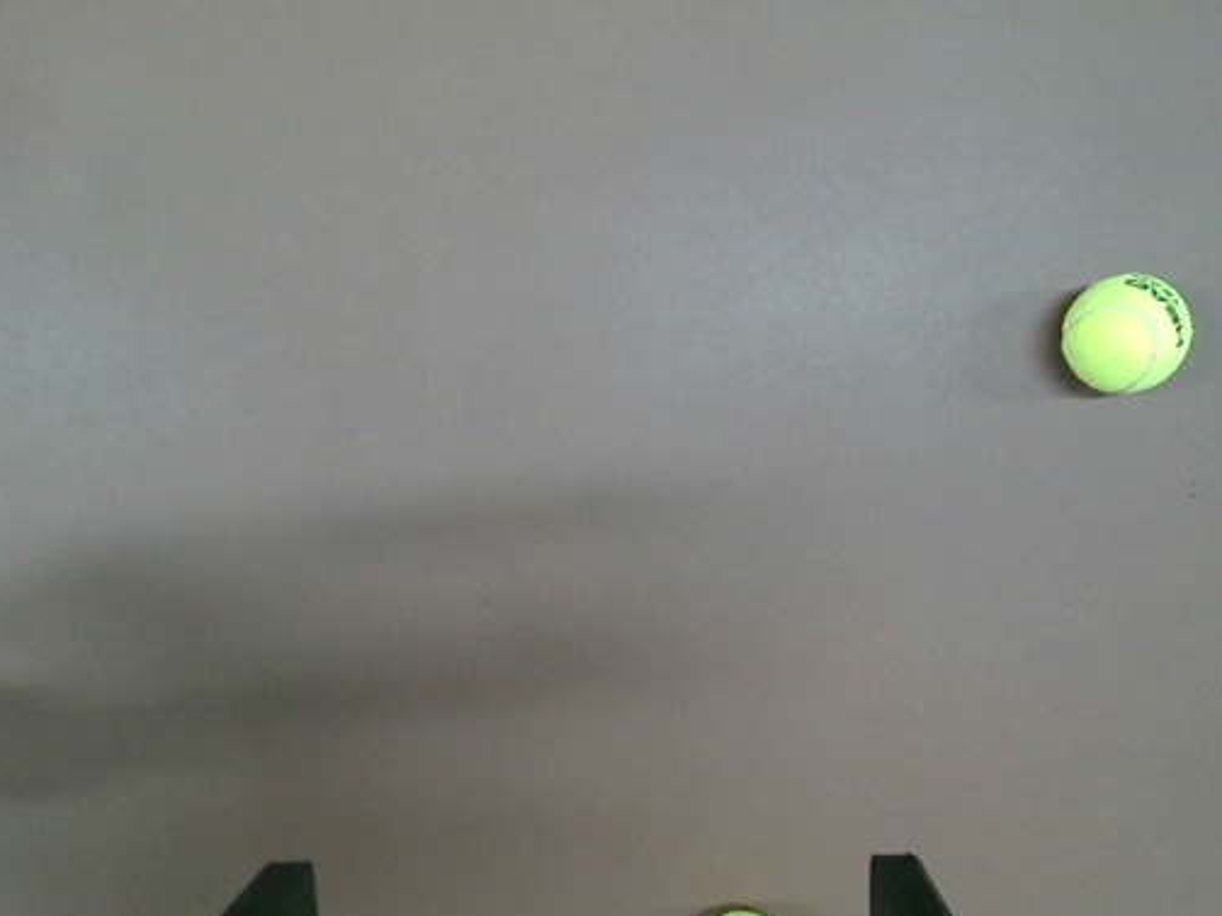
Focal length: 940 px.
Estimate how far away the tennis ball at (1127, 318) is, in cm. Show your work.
Actual size ≈ 6.4 cm
Endpoints: (1127, 275), (1127, 392)
Apparent size = 392 - 275 = 117 px
Distance = focal length * actual size / apparent size = 940 * 6.4 / 117 = 51.4 cm
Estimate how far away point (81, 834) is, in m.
0.64
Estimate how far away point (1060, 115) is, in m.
0.55
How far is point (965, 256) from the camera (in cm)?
56.1
